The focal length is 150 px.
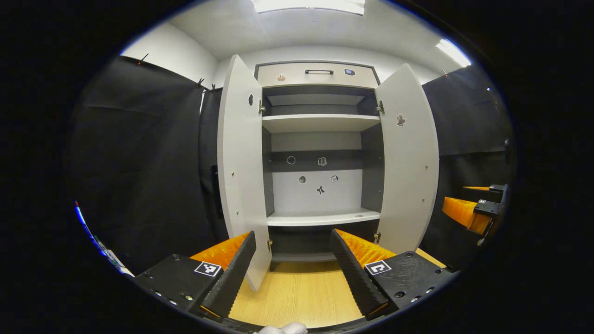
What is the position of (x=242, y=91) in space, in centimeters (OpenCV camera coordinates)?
(-13.6, -22.2, 30.9)

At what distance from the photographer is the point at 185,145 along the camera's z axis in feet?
2.530

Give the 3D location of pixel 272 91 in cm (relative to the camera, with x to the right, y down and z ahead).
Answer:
(-9.6, -34.9, 50.9)

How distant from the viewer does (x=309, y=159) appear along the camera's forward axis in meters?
0.743

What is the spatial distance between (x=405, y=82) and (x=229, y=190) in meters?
0.528

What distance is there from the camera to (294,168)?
2.444ft

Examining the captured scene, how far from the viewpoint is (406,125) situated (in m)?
0.311

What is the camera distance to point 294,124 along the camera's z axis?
573mm

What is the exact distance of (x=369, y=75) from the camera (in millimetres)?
433

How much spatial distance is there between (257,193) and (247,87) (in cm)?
35.5

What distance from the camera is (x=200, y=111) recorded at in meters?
0.882

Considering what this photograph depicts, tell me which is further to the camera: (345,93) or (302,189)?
(302,189)

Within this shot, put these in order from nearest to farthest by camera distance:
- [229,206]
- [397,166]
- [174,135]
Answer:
[229,206]
[397,166]
[174,135]

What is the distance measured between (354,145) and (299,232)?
600 mm

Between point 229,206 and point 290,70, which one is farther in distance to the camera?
point 290,70

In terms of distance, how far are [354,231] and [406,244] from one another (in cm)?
39.4

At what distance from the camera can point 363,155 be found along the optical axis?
70.0cm

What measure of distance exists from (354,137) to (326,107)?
0.236 m

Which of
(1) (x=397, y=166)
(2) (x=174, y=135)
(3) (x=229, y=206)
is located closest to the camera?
(3) (x=229, y=206)

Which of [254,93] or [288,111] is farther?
[288,111]

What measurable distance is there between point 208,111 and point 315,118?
2.852ft

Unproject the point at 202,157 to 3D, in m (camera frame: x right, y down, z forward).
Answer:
(-0.652, -0.097, 0.883)

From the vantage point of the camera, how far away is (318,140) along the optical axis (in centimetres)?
73.9
